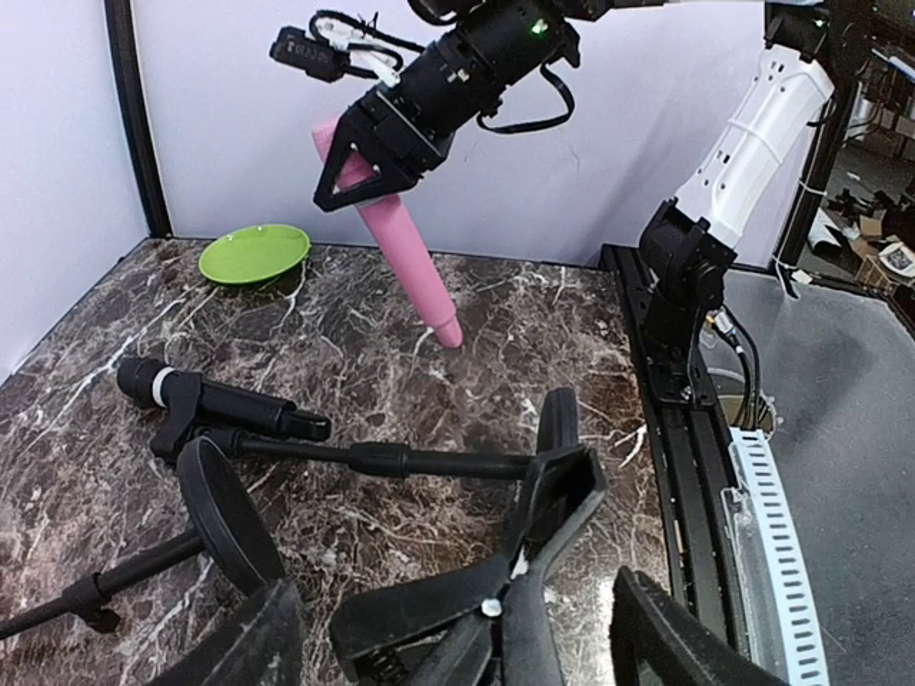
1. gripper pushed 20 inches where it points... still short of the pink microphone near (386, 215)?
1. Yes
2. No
2. No
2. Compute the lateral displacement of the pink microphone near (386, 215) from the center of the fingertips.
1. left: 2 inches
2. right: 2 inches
1. left: 2 inches
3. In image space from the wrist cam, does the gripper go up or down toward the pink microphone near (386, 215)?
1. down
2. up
2. up
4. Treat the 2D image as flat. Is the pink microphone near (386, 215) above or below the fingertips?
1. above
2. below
1. above
